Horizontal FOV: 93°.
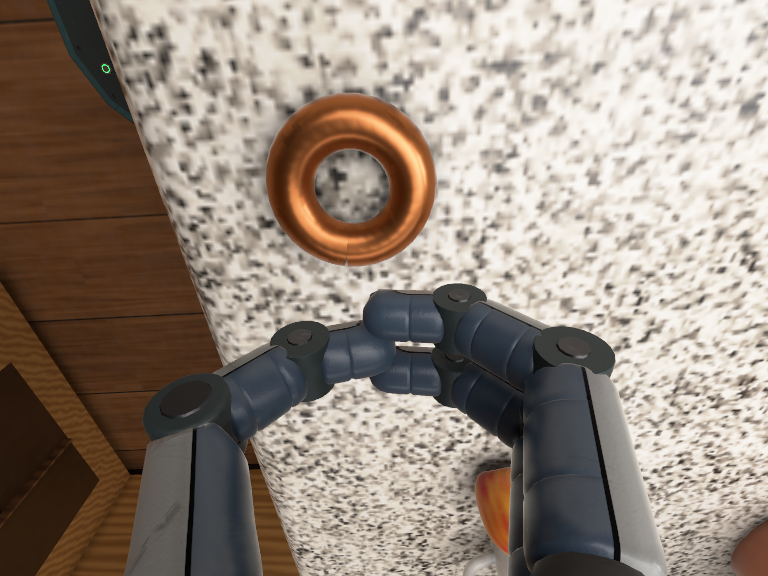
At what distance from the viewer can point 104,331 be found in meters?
1.435

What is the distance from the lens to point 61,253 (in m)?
1.263

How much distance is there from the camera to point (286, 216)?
0.193 meters

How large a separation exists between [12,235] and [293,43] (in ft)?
5.244

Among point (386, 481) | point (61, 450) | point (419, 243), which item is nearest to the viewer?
point (419, 243)

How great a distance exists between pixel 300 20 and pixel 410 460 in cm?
32.6

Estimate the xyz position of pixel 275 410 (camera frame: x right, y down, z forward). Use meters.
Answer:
(-0.025, 0.028, 0.085)

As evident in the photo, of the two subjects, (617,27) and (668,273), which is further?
(668,273)

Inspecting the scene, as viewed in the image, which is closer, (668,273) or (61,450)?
(668,273)

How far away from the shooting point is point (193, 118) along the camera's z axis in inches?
7.29

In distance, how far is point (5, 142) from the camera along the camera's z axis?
3.543ft

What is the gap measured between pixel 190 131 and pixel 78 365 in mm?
1814

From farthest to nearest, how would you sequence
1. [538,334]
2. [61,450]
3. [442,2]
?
[61,450], [442,2], [538,334]

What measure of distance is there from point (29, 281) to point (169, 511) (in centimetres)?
176.5

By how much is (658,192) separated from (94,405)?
6.945ft

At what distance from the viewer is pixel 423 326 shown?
0.297ft

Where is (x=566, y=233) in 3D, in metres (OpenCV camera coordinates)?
(0.109, -0.033, 0.220)

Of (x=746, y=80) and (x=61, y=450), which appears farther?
(x=61, y=450)

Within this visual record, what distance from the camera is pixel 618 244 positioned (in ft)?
0.736

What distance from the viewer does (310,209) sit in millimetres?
196

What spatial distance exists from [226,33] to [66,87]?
4.073ft

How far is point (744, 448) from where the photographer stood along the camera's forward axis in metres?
0.329

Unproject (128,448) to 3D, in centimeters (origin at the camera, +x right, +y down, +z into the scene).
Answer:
(-124.7, 78.3, 179.7)
